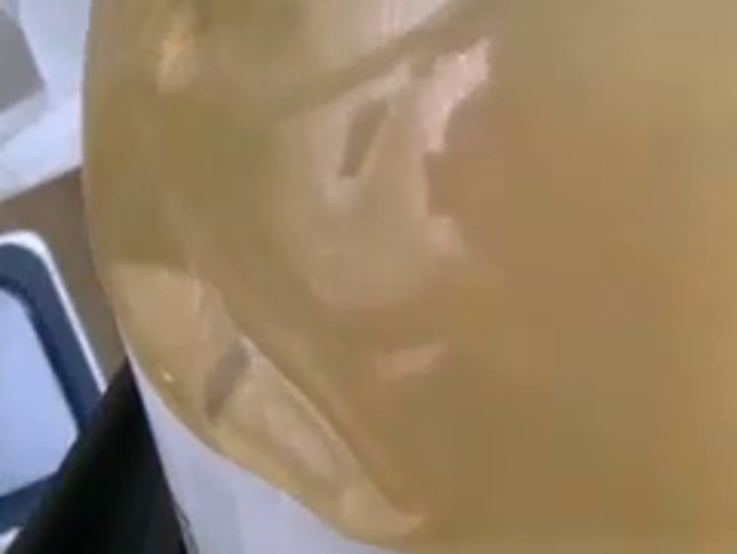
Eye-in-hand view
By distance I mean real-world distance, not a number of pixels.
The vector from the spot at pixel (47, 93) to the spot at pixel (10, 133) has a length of 2.3 cm.
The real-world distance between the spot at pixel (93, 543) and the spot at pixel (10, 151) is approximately 28.0 cm.
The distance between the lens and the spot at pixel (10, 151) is 34.0 cm.
